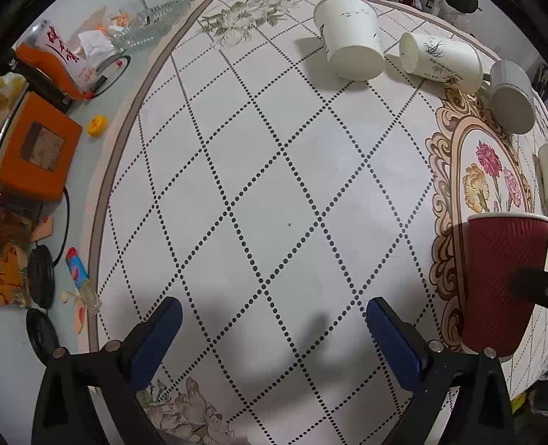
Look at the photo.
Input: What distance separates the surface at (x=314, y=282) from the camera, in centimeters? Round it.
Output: 16 cm
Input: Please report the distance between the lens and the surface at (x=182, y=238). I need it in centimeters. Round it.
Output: 18 cm
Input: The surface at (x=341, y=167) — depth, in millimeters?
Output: 174 mm
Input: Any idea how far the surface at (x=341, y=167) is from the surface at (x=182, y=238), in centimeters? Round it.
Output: 14 cm
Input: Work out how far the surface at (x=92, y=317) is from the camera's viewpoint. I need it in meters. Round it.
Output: 0.17 m
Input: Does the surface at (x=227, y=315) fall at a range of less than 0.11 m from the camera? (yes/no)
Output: No
